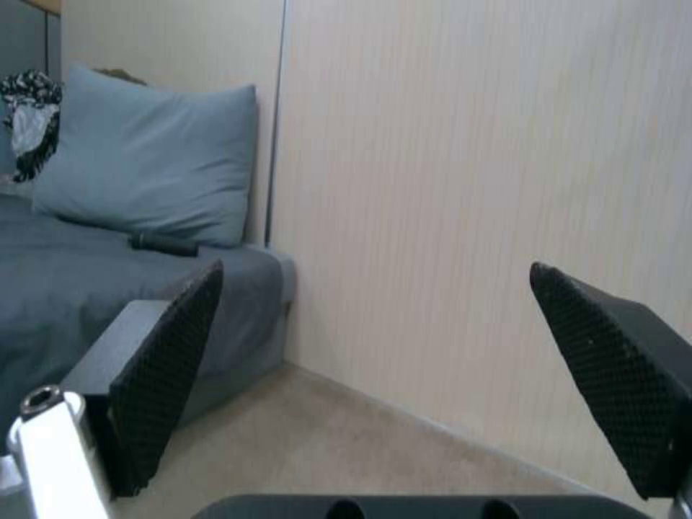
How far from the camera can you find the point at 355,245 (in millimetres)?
1095

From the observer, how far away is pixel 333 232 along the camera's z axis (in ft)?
3.680

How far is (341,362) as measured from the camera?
1154 mm

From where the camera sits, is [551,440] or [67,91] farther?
[67,91]

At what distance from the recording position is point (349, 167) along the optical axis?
1.081m

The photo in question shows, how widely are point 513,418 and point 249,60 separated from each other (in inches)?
45.95

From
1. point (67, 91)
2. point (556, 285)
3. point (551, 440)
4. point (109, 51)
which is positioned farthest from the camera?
point (109, 51)

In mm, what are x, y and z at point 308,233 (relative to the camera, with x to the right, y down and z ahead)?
(-125, -67, 1159)

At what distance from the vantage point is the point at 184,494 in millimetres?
689

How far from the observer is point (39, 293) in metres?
0.561

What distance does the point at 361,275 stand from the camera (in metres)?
1.097

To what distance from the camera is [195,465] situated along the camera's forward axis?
2.488ft

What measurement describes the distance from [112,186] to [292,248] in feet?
1.809

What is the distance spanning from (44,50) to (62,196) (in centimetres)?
86.0

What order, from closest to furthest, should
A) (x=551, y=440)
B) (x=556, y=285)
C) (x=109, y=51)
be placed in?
(x=556, y=285)
(x=551, y=440)
(x=109, y=51)

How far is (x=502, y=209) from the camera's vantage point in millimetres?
921

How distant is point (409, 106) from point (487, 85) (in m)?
0.205

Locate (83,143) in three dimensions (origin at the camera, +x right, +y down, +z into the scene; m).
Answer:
(-0.820, -0.277, 1.095)

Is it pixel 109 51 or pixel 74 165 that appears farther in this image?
pixel 109 51

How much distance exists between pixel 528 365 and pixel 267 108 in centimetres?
98.1

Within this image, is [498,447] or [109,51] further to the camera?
[109,51]

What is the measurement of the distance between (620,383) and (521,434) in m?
1.015

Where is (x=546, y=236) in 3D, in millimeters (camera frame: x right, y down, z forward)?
(504, -48, 885)
